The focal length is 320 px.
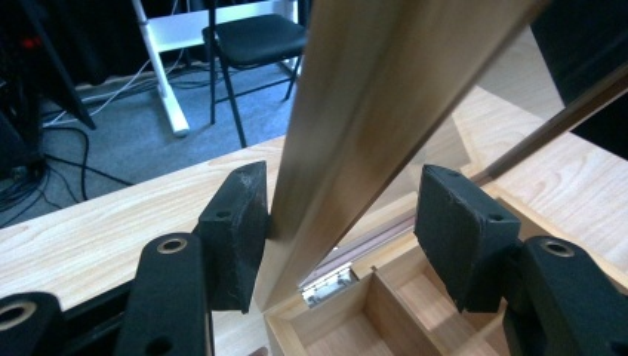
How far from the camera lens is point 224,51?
106.0 centimetres

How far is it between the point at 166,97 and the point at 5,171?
2.208ft

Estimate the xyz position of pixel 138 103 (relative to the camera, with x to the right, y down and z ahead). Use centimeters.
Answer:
(-88.9, -38.1, 161.8)

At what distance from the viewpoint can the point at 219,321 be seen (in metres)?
0.269

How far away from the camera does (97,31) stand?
1569 mm

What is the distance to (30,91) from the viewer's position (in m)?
1.404

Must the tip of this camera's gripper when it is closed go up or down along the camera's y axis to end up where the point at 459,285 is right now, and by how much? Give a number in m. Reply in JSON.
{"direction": "down", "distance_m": 0.020}

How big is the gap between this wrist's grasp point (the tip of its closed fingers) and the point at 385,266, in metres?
0.135

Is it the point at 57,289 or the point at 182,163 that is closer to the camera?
the point at 57,289

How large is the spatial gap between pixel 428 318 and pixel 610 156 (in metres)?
0.375

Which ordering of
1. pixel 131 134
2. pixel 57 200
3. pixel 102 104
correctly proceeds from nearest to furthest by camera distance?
pixel 57 200 → pixel 131 134 → pixel 102 104

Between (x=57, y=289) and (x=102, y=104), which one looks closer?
(x=57, y=289)

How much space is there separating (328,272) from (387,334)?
0.074 metres

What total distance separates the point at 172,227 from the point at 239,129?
878 mm

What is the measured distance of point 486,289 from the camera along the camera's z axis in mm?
77

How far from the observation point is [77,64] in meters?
1.617

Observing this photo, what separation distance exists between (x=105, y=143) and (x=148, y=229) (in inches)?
50.86

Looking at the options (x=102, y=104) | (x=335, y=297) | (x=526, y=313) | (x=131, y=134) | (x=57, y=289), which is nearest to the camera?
(x=526, y=313)

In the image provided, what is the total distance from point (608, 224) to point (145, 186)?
1.722 feet

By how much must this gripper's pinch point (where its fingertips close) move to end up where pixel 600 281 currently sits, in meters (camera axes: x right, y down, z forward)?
(0.043, 0.011, -0.055)

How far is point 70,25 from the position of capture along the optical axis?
1.468 metres

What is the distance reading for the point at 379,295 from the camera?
227 millimetres

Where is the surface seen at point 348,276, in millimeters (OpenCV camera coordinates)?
(24, 67, 221)

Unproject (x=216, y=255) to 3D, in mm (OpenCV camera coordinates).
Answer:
(-23, 18, 75)

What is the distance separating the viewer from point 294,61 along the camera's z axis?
1797 millimetres

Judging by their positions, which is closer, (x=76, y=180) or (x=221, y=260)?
(x=221, y=260)

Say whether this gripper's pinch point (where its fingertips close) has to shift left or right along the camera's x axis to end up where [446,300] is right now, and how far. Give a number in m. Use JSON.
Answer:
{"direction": "right", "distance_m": 0.105}
